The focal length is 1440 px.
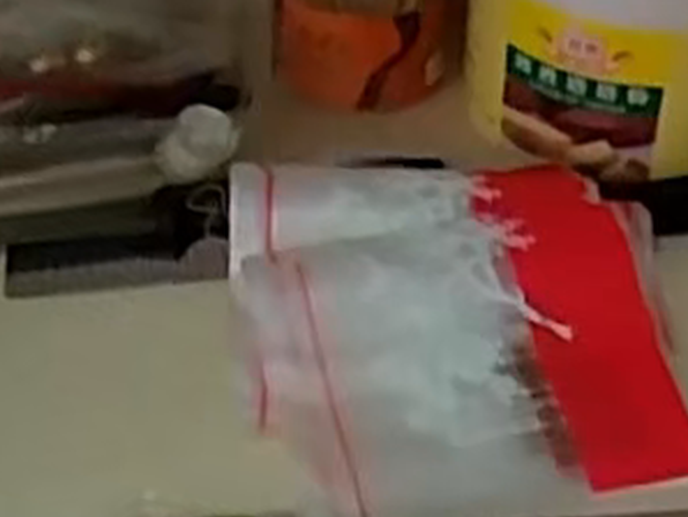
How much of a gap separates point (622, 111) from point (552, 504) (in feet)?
0.568

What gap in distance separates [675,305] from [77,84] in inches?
10.64

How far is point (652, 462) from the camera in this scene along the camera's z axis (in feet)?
1.712

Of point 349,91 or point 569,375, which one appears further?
point 349,91

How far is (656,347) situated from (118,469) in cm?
20.5

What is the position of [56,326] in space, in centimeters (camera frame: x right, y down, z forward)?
(-11.1, 2.6, 57.3)

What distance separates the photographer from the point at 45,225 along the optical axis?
1.990 ft

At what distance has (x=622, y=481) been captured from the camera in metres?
0.517

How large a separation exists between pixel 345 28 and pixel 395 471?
0.210m

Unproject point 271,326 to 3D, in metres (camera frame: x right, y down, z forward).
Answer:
(-0.026, 0.025, 0.535)

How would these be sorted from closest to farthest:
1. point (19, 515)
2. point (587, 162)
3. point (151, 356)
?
point (19, 515), point (151, 356), point (587, 162)

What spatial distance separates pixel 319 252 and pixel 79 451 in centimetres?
11.2

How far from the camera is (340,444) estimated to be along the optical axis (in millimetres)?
513

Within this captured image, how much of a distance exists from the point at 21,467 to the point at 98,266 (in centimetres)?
10.7

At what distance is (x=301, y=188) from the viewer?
1.867 feet

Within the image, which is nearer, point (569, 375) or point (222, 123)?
point (569, 375)

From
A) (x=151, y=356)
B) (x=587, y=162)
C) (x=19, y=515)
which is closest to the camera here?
(x=19, y=515)

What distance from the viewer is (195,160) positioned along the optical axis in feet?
1.956

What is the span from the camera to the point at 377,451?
511 mm

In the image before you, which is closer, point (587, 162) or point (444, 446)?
point (444, 446)

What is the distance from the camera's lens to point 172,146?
59.2 cm

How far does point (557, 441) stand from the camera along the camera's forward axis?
52.2 cm

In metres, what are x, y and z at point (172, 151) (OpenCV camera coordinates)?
(-0.070, -0.044, 0.594)
